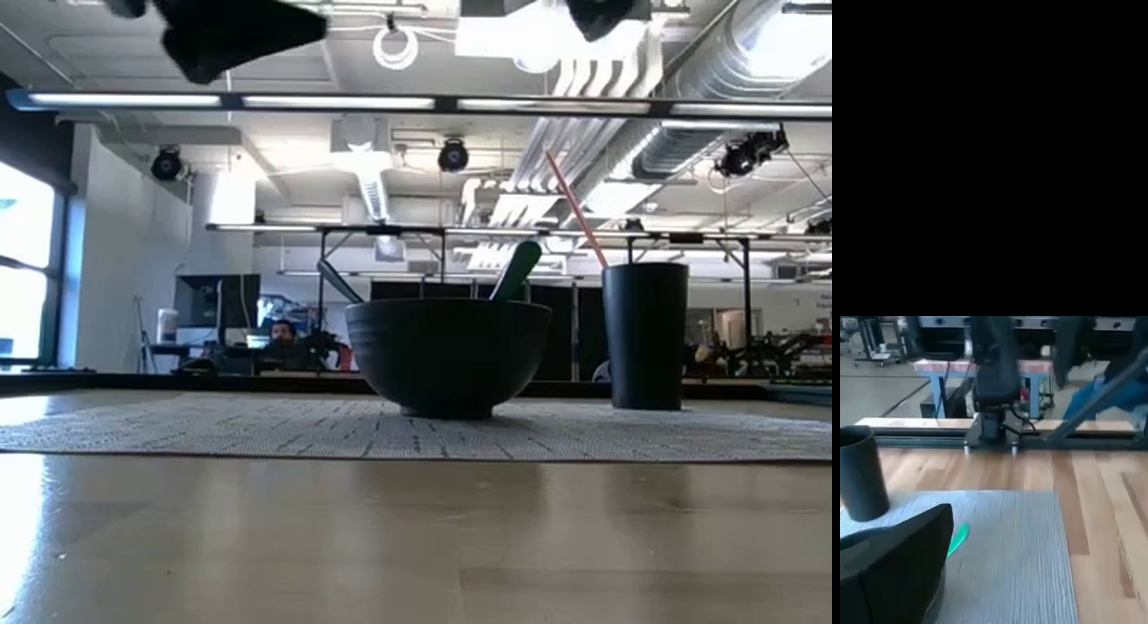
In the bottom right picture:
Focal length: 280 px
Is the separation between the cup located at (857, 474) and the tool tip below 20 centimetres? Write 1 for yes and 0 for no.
0
